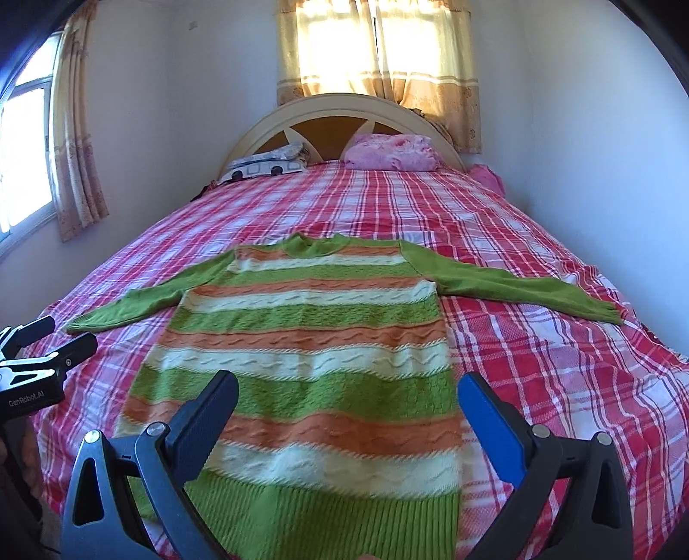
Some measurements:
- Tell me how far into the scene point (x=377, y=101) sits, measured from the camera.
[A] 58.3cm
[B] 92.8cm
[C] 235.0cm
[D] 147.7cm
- [D]
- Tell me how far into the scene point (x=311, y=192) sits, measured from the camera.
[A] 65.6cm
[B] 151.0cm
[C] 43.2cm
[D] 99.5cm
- [D]
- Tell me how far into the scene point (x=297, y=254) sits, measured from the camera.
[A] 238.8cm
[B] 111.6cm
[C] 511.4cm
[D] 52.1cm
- [D]
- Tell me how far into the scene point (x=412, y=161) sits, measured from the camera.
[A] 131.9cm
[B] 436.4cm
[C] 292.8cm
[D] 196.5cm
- [A]
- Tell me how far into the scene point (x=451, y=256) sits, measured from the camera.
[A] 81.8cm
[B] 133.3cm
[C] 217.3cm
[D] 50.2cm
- [D]
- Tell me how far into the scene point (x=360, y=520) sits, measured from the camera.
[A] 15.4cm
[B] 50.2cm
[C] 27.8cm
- [A]
